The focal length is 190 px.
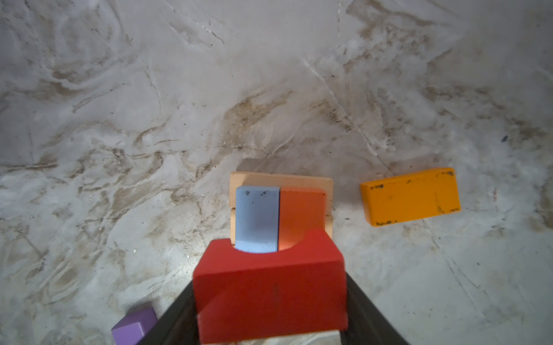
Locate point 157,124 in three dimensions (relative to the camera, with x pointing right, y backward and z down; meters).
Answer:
(-0.095, -0.160, -0.036)

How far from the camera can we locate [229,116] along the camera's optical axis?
154mm

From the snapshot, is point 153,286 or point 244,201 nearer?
point 244,201

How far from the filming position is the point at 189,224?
16.3 centimetres

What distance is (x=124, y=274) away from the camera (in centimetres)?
17.2

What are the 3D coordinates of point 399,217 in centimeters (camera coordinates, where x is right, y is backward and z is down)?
(8.8, -13.4, 3.0)

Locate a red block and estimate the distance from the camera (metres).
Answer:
(269, 277), 0.075 metres

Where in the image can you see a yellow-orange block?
(411, 197)

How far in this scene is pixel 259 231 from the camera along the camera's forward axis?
12.6 cm

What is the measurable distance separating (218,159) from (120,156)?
3.38 inches

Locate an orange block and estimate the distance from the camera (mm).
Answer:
(300, 216), 124 mm

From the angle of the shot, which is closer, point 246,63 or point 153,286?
point 246,63

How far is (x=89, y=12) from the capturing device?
0.523 feet

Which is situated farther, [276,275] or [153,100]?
[153,100]

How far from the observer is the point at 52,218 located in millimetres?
175

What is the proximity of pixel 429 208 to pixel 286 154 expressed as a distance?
10.5 cm

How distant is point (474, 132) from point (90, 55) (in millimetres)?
304

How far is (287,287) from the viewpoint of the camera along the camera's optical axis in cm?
7.5

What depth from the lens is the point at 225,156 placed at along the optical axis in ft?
0.514

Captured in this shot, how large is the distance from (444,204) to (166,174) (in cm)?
20.8

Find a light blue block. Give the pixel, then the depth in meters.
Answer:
[257, 218], 0.126 meters
